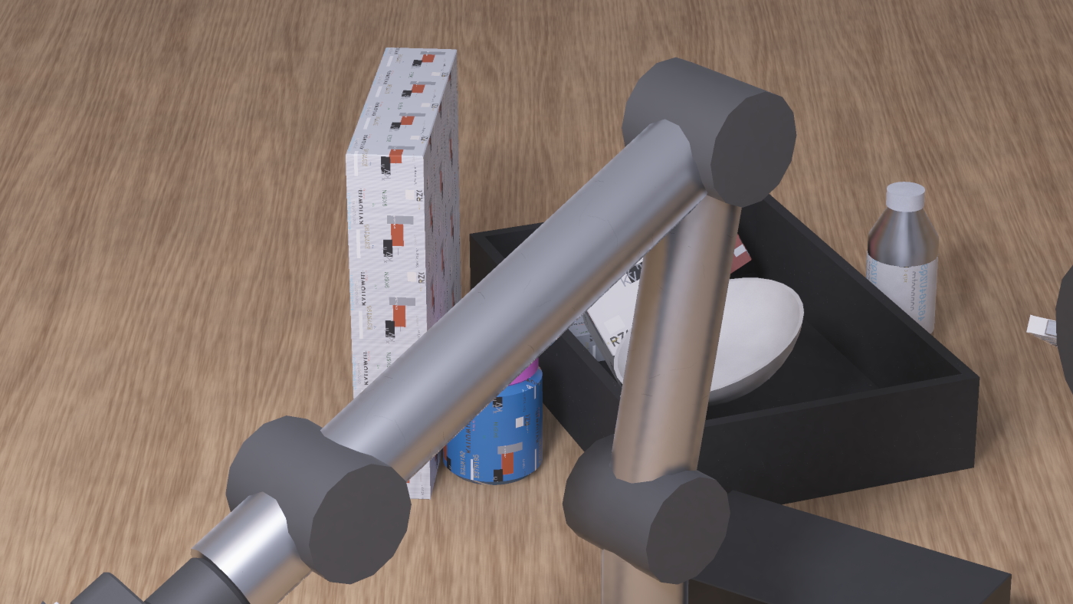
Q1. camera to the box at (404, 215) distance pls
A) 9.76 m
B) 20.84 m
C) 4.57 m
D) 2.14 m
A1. D)

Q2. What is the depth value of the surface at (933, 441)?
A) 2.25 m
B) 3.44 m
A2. A)

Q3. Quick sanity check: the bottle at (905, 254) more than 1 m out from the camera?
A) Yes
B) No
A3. A)

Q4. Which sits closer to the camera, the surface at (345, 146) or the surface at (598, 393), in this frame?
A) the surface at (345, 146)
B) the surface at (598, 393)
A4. B)

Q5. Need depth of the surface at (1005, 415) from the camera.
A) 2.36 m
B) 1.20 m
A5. A)

